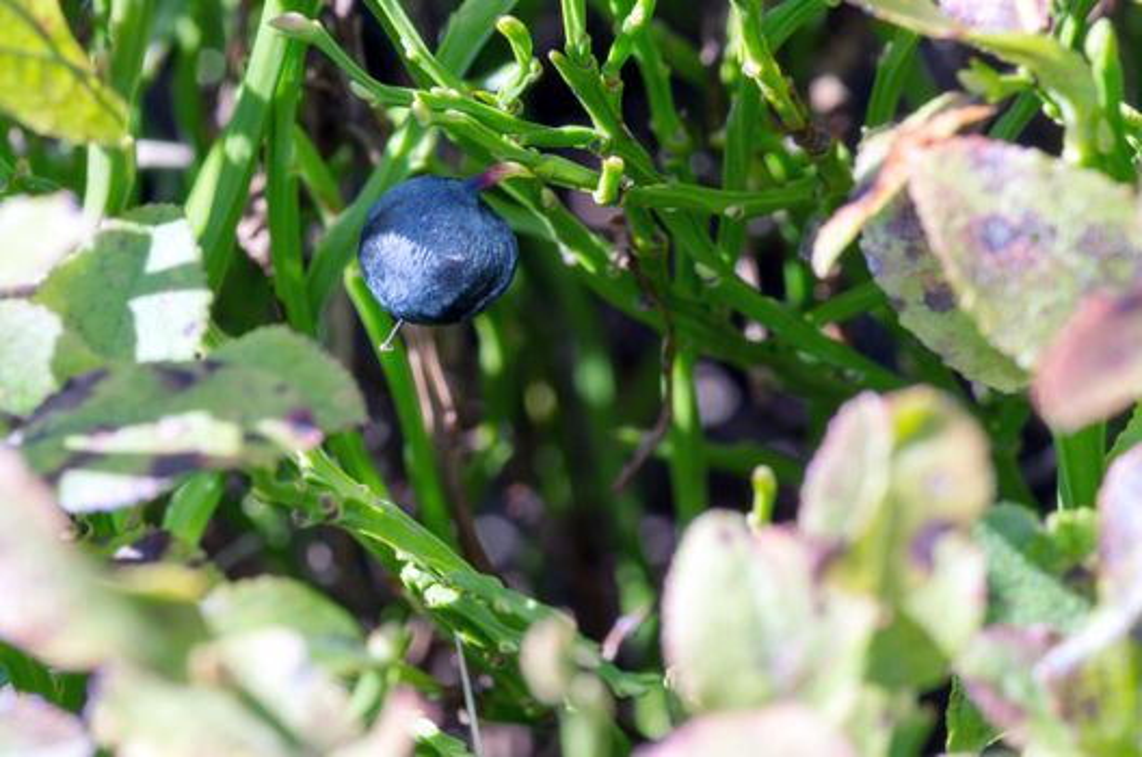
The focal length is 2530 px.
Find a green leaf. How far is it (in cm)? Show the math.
Pixel: (189, 418)
Opposite edges: (29, 457), (349, 379)
Span in pixels = sqrt((349 - 29)^2 + (457 - 379)^2) = 329 px
Actual span: about 1.4 cm
Depth = focal length * actual span / span in pixels = 2530 * 1.4 / 329 = 10.8 cm
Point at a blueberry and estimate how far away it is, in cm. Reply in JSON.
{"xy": [435, 251], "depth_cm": 13.8}
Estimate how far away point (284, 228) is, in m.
0.149
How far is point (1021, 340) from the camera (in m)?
0.105
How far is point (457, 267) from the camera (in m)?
0.140
